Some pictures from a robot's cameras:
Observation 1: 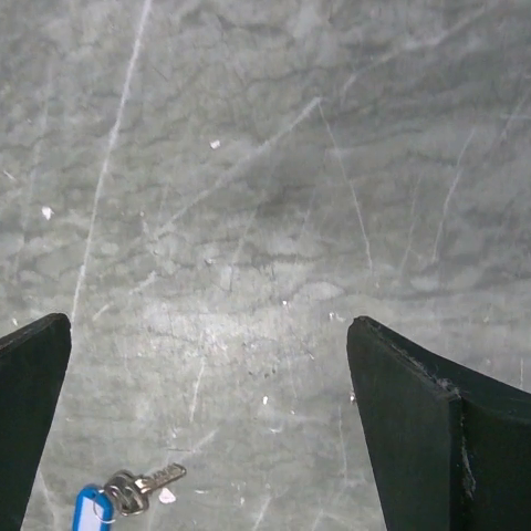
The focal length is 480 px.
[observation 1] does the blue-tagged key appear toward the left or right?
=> Left
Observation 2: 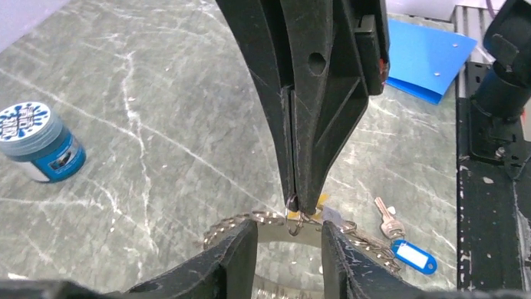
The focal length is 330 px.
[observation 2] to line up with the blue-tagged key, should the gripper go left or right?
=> Right
